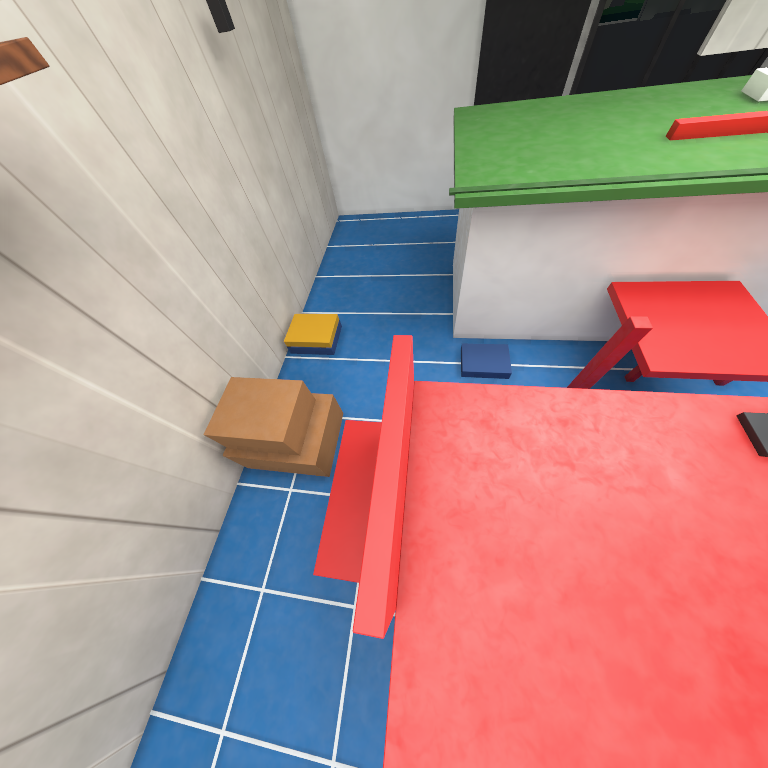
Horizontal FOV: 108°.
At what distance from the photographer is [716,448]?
56.1 centimetres

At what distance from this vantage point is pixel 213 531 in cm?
125.8

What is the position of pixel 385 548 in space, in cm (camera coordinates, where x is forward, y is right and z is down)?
(38.1, 0.2, 22.8)

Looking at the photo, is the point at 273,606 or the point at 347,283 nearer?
the point at 273,606

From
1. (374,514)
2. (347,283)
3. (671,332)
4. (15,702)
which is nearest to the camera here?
(374,514)

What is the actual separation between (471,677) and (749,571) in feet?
1.630

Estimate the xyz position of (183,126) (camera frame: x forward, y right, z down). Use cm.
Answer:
(101.4, -74.0, -95.0)

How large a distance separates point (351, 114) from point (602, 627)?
2913 mm

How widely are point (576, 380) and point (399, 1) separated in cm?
233.6

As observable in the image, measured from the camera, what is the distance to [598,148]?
0.980 metres

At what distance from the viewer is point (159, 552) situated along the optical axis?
100.3 cm

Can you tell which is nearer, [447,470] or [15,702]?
[447,470]

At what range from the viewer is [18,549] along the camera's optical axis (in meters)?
0.651

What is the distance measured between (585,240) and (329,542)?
148.3cm

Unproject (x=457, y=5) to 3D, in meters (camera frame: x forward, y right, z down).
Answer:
(1.565, 0.419, -2.155)

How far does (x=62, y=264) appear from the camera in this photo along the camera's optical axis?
2.307 feet

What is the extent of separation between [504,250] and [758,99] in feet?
3.241

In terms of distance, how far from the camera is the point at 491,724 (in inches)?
15.96

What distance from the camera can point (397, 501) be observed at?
42.1 cm

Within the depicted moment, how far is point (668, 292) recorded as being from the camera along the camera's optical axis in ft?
3.802

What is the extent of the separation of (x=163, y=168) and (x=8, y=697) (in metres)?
1.516

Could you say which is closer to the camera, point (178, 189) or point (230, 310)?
point (178, 189)

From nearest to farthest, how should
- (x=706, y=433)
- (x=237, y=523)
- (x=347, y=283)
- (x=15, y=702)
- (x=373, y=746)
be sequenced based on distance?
(x=706, y=433)
(x=15, y=702)
(x=373, y=746)
(x=237, y=523)
(x=347, y=283)
